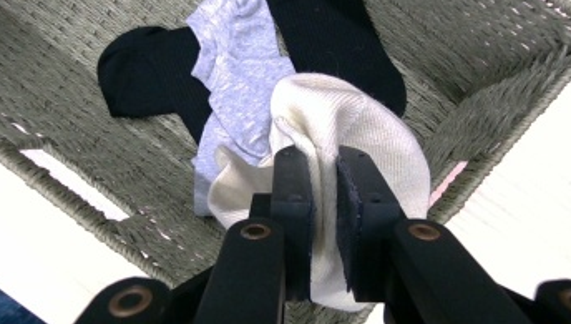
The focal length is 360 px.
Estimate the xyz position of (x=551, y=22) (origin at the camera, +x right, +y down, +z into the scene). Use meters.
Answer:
(0.148, -0.078, 0.197)

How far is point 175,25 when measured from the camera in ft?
1.00

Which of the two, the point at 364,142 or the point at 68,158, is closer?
the point at 364,142

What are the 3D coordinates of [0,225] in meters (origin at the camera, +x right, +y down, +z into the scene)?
(-0.266, 0.059, 0.337)

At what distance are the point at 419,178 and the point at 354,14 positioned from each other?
0.667ft

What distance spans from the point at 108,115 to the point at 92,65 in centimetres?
4.5

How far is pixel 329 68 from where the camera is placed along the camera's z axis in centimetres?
29.5

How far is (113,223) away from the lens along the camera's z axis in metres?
0.22

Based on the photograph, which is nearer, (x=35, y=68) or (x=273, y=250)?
(x=273, y=250)

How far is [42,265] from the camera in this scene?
1.115ft

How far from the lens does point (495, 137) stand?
0.669 feet

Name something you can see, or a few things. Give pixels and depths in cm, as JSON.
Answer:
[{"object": "black sock", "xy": [336, 29], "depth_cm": 29.3}, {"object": "grey sock", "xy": [239, 54], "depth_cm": 28.9}, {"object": "cream sock", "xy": [375, 135], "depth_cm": 13.0}]

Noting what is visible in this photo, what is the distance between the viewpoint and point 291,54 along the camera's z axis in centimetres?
29.6

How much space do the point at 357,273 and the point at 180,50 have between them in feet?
0.85

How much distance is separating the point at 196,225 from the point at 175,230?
35 mm

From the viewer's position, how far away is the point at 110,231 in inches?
8.34

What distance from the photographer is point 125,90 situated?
30.1 centimetres
